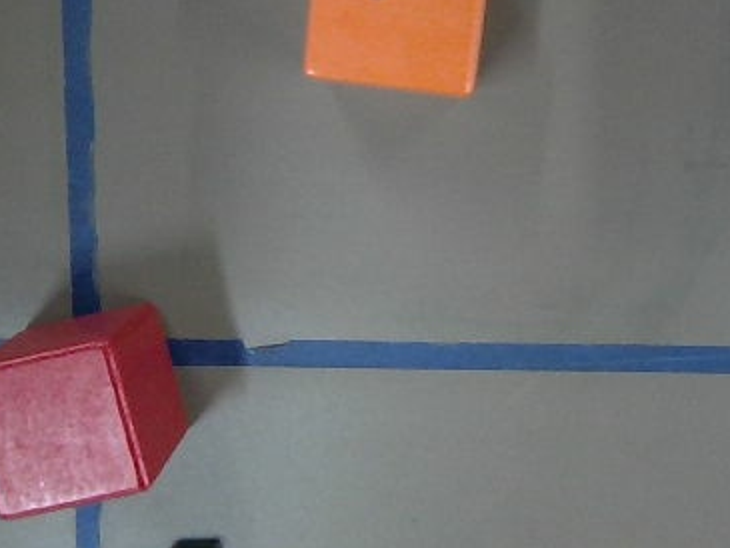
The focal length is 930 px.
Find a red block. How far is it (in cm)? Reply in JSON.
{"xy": [75, 407], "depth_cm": 27.9}
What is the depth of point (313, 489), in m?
0.334
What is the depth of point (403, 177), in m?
0.319
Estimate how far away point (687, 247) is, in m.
0.322
